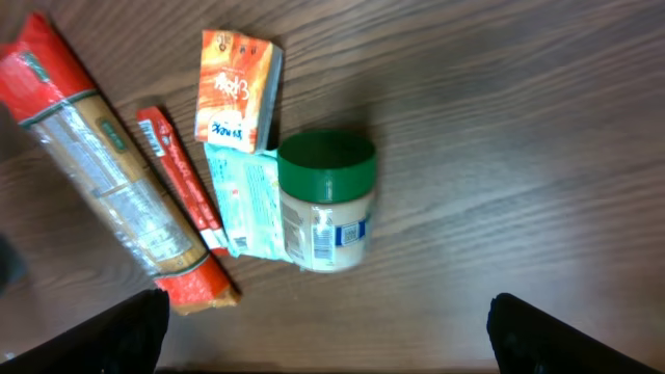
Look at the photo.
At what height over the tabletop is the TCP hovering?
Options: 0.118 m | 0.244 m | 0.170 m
0.170 m

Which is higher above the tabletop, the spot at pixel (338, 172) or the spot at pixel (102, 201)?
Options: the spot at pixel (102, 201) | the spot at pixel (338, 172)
the spot at pixel (338, 172)

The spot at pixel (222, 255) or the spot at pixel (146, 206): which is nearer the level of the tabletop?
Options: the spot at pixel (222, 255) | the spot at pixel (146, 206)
the spot at pixel (222, 255)

